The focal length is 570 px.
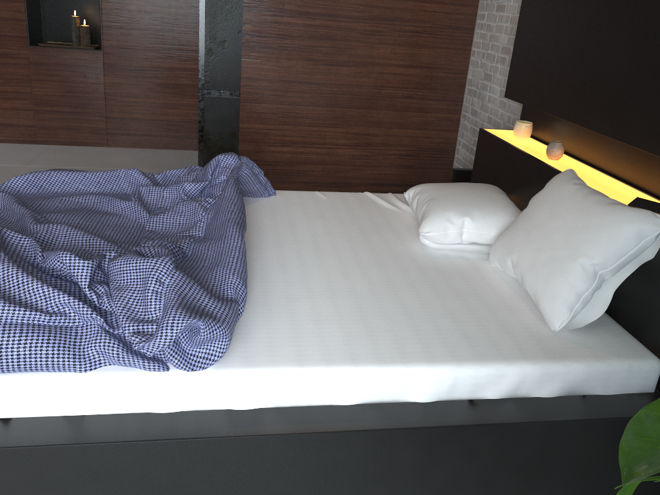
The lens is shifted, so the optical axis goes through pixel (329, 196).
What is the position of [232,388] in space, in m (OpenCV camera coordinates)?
(-0.24, 0.48, 1.43)

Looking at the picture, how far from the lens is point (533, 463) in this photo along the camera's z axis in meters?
1.54

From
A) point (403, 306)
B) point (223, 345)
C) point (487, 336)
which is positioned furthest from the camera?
point (403, 306)

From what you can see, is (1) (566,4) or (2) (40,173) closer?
(2) (40,173)

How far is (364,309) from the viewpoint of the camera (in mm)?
1765

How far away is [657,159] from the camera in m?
2.04

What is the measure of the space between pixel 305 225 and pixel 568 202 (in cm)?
103

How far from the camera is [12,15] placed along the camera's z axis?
439 cm

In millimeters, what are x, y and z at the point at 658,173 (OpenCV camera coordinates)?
(1170, -82, 2029)

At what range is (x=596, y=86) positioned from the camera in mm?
2209

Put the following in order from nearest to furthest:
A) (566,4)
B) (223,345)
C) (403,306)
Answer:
(223,345)
(403,306)
(566,4)

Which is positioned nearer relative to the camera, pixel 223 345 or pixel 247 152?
pixel 223 345

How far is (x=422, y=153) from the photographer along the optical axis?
3991 millimetres

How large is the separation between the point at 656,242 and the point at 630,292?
8.7 inches

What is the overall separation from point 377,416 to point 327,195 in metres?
1.43

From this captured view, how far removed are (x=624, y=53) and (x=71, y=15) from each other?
435 cm

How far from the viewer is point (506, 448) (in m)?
1.51

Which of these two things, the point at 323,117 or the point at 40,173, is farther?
the point at 323,117

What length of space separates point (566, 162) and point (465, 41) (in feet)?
5.32

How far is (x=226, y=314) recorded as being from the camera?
4.77 ft

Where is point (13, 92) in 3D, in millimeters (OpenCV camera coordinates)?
(-2541, -838, 4576)

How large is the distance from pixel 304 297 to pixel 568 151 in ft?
4.86

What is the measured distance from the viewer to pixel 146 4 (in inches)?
178
